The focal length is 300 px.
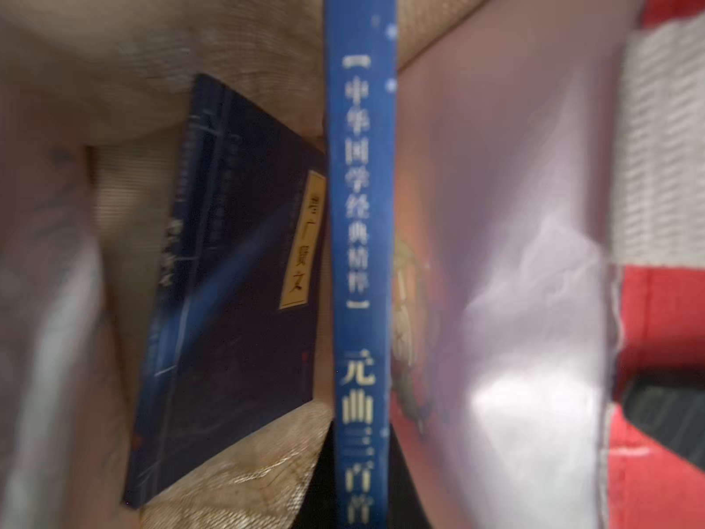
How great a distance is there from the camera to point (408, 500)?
6.3 centimetres

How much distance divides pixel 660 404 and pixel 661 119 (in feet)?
0.155

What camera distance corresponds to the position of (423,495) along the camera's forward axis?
9.2cm

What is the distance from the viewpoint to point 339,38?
0.041 m

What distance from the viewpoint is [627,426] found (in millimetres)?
64

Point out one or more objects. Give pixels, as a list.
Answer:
- blue book (363,274)

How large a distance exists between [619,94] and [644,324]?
0.043m

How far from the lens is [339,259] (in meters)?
0.045

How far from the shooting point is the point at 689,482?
0.197 ft

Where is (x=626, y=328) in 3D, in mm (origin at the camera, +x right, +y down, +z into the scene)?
(59, 13, 62)

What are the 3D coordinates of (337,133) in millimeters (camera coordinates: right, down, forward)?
(-2, -17, 42)

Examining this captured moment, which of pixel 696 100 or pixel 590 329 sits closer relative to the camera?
pixel 696 100

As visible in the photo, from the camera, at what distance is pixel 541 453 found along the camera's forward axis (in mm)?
75

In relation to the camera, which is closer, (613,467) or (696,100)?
(696,100)

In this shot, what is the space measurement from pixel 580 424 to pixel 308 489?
0.066 metres

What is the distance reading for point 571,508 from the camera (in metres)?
0.075
